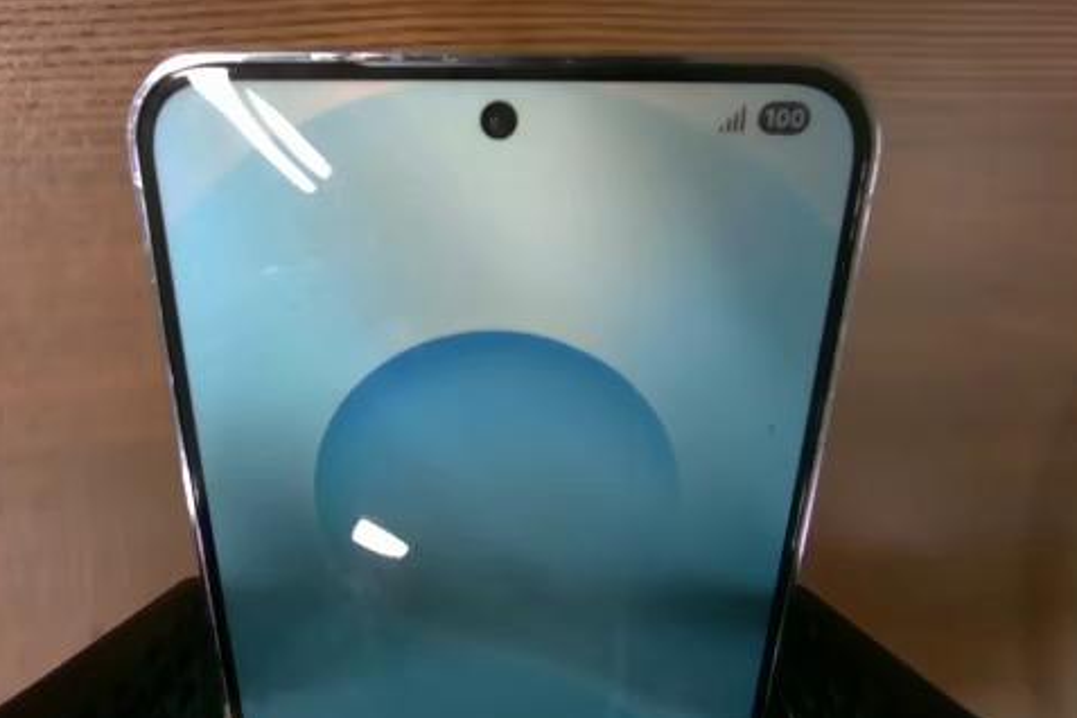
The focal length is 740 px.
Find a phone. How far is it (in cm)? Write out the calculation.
Pixel: (502, 258)
Edges: (177, 410), (825, 410)
Apparent size = 825 − 177 = 648 px
Physical size ≈ 7.2 cm
Depth = focal length × physical size / apparent size = 740 × 7.2 / 648 = 8.2 cm
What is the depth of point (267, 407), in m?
0.081
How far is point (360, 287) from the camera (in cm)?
7.6
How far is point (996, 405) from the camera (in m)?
0.179
